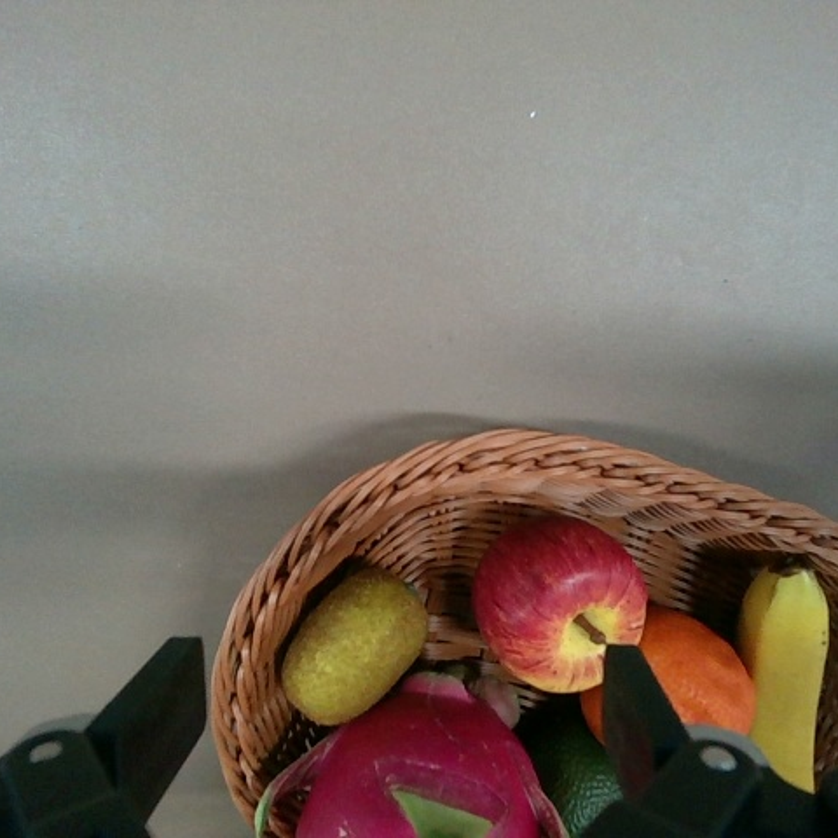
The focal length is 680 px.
If someone pokes the right side of the yellow-green fruit at 351,645 from the camera's perspective, does it slide farther or closer with respect to the apple? farther
Is the apple closer to the image's left edge than to its right edge? no
